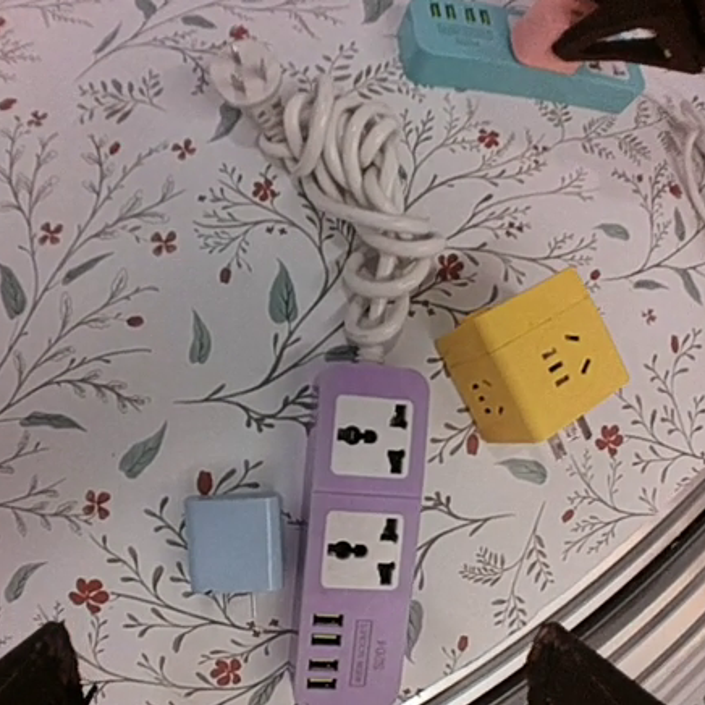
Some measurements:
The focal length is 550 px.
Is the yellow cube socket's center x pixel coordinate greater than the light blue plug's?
yes

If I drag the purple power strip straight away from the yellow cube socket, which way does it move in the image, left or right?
left

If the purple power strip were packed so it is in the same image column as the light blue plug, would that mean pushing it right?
no

